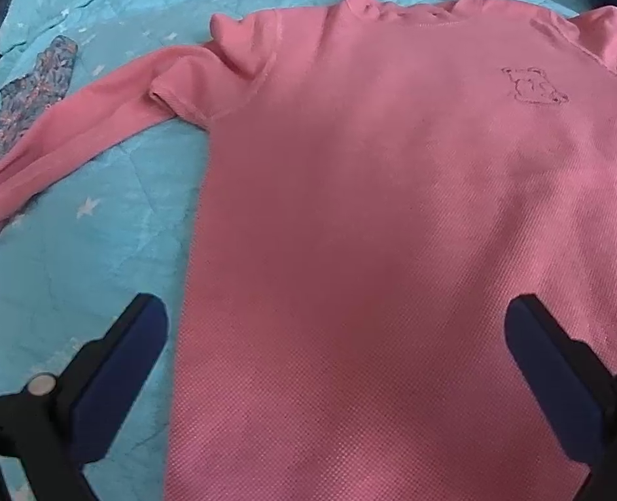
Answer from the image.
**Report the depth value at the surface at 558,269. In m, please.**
0.178 m

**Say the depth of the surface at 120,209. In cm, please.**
25.1 cm

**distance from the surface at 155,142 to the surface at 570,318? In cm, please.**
29.6 cm

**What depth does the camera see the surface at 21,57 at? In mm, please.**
605 mm

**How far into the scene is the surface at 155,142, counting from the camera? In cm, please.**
28.7 cm

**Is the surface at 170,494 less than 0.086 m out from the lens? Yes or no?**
no

